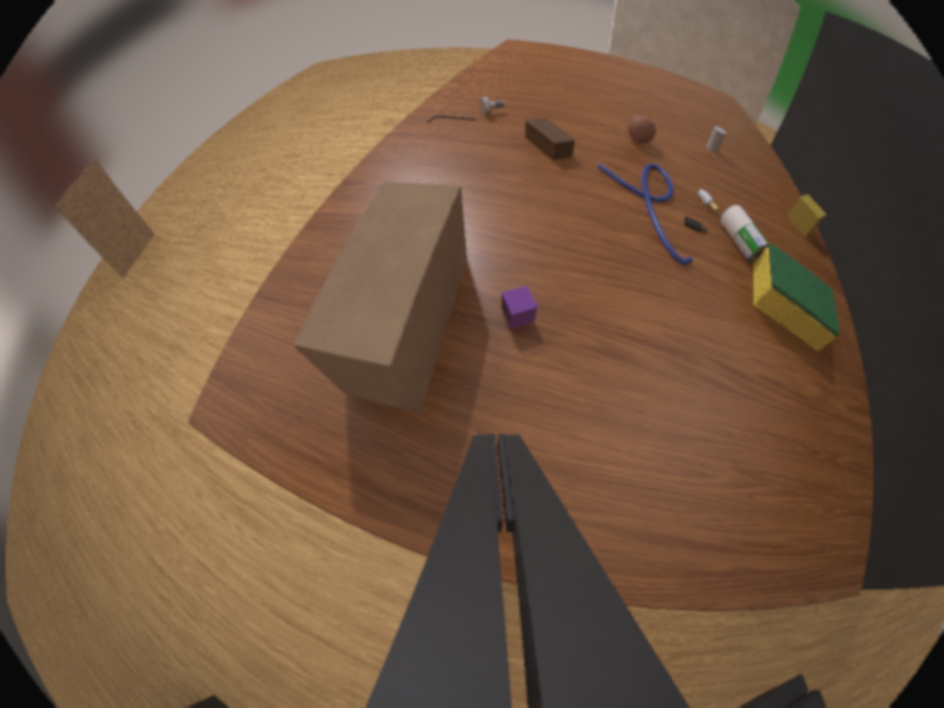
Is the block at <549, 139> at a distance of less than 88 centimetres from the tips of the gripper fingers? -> Yes
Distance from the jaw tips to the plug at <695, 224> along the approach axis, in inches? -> 9.0 inches
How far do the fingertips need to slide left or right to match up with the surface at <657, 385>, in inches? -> 5.2 inches right
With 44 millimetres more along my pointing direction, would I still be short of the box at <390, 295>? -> Yes
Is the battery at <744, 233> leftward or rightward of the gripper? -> Right
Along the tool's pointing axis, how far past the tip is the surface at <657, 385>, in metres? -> 0.096 metres
